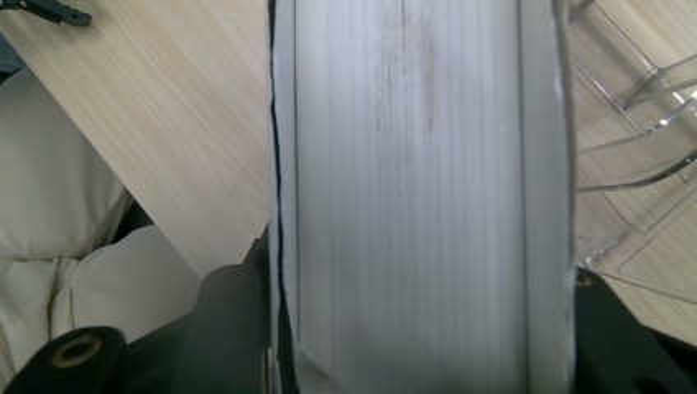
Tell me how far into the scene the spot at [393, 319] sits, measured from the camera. The camera is 6.5cm from the spot at [393, 319].
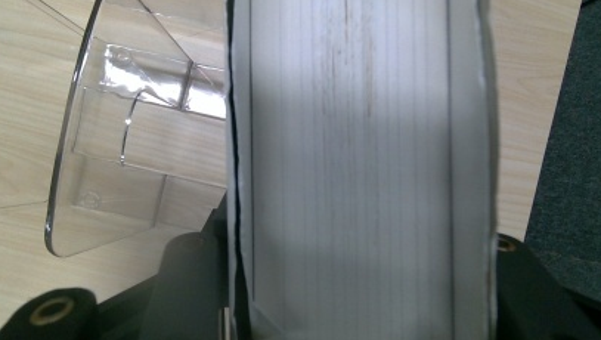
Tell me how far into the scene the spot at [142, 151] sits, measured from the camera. The camera is 26.8cm from the spot at [142, 151].
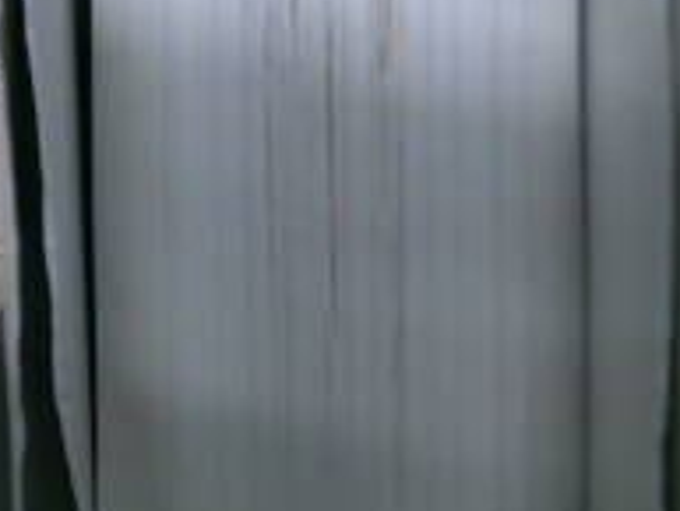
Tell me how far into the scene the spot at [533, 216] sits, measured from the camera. The camera is 6.4cm from the spot at [533, 216].
